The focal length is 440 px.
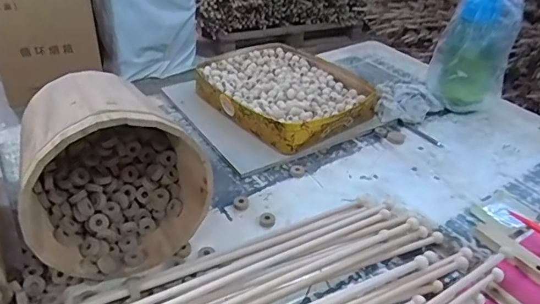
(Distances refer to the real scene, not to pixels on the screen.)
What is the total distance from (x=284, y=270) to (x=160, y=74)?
1901 mm

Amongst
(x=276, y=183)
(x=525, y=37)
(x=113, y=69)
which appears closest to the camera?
(x=276, y=183)

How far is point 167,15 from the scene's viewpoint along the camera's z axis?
2.21 m

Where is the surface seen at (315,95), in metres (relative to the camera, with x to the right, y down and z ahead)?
(0.098, -0.120, 0.936)

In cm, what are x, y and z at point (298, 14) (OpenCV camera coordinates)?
(18.3, -89.0, 282.9)

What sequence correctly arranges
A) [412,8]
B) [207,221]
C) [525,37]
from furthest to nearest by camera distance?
1. [412,8]
2. [525,37]
3. [207,221]

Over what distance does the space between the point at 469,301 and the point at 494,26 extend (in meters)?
0.58

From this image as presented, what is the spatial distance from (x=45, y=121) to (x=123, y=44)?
1.80 metres

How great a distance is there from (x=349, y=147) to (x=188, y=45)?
180.7 centimetres

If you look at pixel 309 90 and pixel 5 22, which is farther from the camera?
pixel 5 22

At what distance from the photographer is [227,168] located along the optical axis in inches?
31.67

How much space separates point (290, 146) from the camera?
0.82 metres

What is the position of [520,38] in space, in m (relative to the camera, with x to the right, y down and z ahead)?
(0.760, -0.343, 1.329)

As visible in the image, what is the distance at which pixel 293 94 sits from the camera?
92.3 cm

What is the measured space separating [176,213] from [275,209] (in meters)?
0.16

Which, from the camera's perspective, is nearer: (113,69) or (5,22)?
(5,22)

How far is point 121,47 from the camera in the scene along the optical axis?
2.21 meters

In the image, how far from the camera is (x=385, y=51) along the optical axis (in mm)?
1269

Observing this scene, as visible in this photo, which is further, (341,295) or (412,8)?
(412,8)

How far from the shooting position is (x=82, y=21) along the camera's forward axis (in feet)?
6.50

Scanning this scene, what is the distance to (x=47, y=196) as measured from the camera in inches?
23.59

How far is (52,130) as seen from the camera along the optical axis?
1.689 ft

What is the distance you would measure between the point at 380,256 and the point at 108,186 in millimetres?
409
